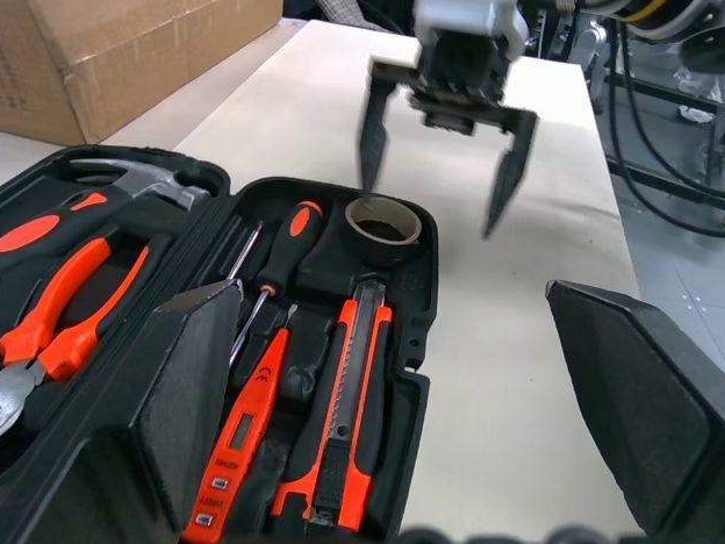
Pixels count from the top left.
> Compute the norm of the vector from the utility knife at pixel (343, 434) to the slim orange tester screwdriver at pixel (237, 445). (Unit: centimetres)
4.8 centimetres.
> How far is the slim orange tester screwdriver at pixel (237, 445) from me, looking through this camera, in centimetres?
20.5 centimetres.
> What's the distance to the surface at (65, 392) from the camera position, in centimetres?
20.4 centimetres.
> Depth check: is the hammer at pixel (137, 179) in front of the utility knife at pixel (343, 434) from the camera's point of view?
No.
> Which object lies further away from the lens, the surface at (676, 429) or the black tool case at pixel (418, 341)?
The black tool case at pixel (418, 341).
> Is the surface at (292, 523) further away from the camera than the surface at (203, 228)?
No.
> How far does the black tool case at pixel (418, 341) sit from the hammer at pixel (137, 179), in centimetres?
22.6 centimetres.
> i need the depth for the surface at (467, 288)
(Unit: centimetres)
30.7 centimetres.
